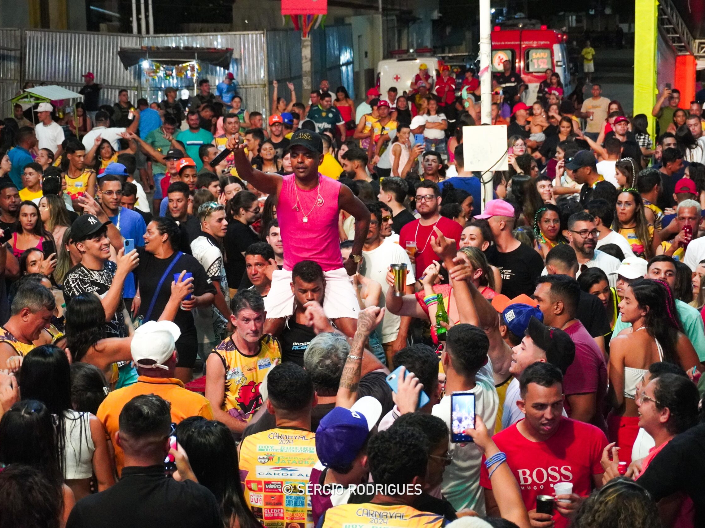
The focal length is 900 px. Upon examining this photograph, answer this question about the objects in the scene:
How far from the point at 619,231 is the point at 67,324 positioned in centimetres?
507

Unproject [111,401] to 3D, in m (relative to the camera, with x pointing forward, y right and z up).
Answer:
(4.43, -1.20, -0.68)

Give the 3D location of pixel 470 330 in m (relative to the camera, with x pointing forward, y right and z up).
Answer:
(4.31, 0.56, -0.32)

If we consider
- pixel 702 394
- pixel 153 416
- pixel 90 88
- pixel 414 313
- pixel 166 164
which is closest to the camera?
pixel 153 416

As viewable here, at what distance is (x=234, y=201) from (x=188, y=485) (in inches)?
199

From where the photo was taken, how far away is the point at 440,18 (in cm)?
3953

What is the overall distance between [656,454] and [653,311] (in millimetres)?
1570

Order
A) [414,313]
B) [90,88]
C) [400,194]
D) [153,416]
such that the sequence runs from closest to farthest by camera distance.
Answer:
1. [153,416]
2. [414,313]
3. [400,194]
4. [90,88]

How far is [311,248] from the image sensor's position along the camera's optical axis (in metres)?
6.28

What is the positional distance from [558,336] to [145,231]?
4831 mm

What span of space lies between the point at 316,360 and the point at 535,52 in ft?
69.7

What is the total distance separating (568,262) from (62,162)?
299 inches

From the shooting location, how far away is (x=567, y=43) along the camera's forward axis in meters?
34.0

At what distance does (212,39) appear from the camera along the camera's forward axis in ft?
73.0

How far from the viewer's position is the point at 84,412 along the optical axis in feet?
14.4

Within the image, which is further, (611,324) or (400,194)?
(400,194)

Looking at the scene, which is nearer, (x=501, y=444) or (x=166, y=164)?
(x=501, y=444)

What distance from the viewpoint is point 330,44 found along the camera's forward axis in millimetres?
27228

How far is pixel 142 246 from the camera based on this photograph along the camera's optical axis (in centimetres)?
755

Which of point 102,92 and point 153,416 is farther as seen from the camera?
point 102,92

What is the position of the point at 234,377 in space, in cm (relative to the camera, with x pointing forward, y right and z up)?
(535, -70, -68)

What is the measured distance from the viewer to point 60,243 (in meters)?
7.82

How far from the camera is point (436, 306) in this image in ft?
19.3
